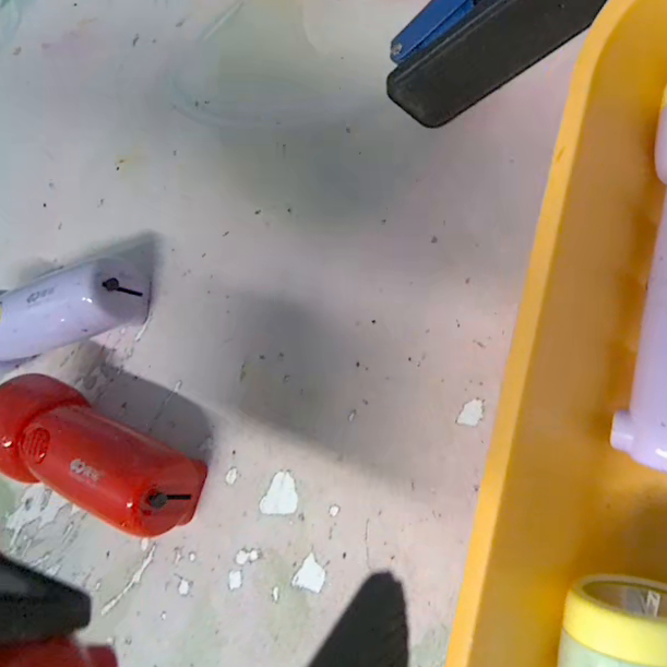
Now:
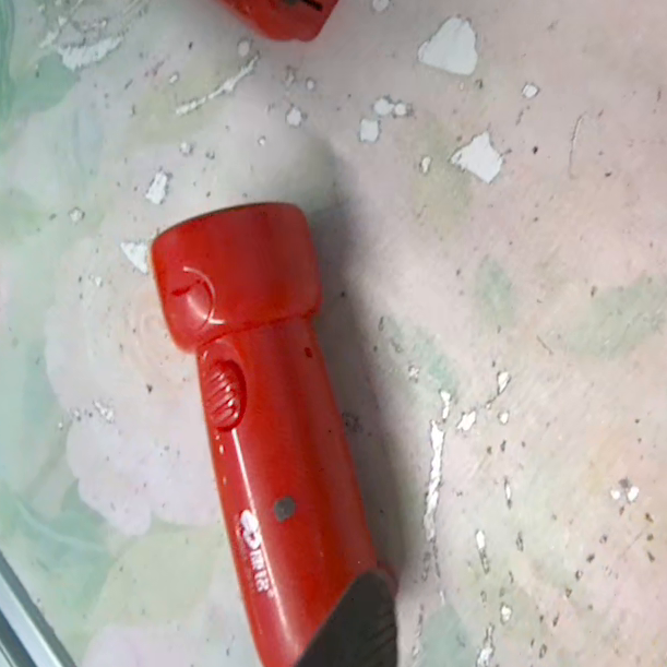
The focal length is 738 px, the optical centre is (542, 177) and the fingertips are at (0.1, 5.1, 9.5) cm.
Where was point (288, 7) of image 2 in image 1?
[160, 509]
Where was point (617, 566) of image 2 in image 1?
out of view
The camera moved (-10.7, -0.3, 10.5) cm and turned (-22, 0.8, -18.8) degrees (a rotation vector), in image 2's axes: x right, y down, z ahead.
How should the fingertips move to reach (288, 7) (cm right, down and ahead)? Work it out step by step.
In image 1: (160, 509)
Lens distortion: small
Corrected for the turn = (160, 509) rotated by (22, -0.8, 18.8) degrees = (132, 81)
Disparity in x = 132 - 288 = -156 px
Pixels from centre = 132 - 542 = -410 px
Depth = (focal length * move right - pixels from centre * move ahead) / disparity = (738 * (-10.7) - (-410) * 10.5) / (-156) = (-7896.6 - (-4305)) / (-156) = -3591.6 / (-156) = 23.0 cm
Right of the camera ~ -8.0 cm
Down from the camera ~ -5.0 cm
From the fingertips = (right, down, depth) - fingertips = (-8.0, -5.0, 23.0) - (0.1, 5.1, 9.5) = (-8.1, -10.1, 13.5) cm
Is that point where the fingertips would close? no
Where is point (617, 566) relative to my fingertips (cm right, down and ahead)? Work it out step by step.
In image 1: out of view, so can't triangulate
Depth by eye ~ 20.4 cm
Right of the camera ~ 2.1 cm
Down from the camera ~ 10.0 cm
From the fingertips = (right, down, depth) - fingertips = (2.1, 10.0, 20.4) - (0.1, 5.1, 9.5) = (2.0, 4.9, 10.9) cm
Is that point where the fingertips would close? no
